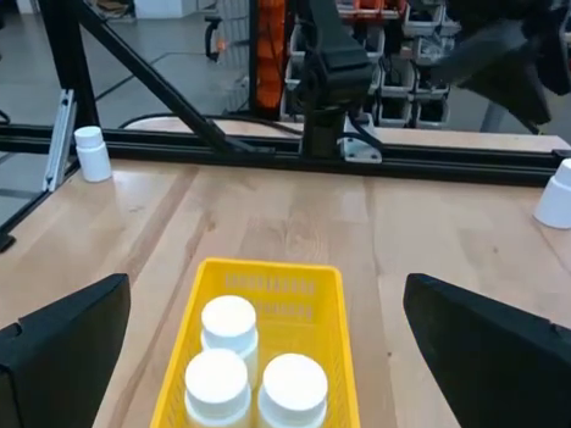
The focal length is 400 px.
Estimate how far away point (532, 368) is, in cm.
6.6
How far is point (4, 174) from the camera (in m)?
2.35
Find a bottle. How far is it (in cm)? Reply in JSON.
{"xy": [216, 372], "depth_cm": 22.4}
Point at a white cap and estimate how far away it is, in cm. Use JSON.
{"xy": [229, 311], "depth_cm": 26.2}
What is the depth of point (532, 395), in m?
0.07
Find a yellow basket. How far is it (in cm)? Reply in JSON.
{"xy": [292, 292], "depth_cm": 32.6}
